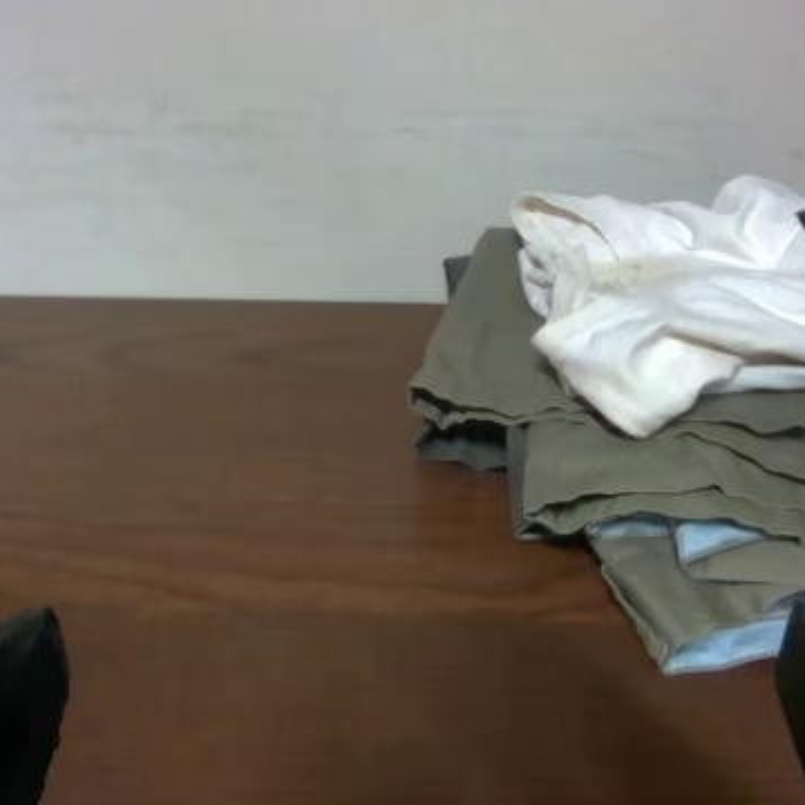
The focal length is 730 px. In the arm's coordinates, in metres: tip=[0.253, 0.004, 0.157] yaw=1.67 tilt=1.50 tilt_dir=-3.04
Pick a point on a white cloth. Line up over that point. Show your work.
White cloth: pixel (678, 298)
Spot straight below the gripper: below the image
Error right in the image ≈ 0.127 m
Error up in the image ≈ 0.274 m
Image right, in the arm's axes = (cos(yaw), sin(yaw)) = (cos(1.67), sin(1.67)) = (-0.099, 0.995)
Image up, in the arm's axes = (-sin(yaw), cos(yaw)) = (-0.995, -0.099)
Move = error right × image right + error up × image up = 0.127 × (-0.099, 0.995) + 0.274 × (-0.995, -0.099) = (-0.285, 0.099) m
New position = tip + move = (0.253, 0.004) + (-0.285, 0.099) = (-0.032, 0.103) m
Distance to move = √((-0.285)² + 0.099²) = 0.302 m
Lined up before the move (within 0.02 m)? 0.302 ≥ 0.02, so no
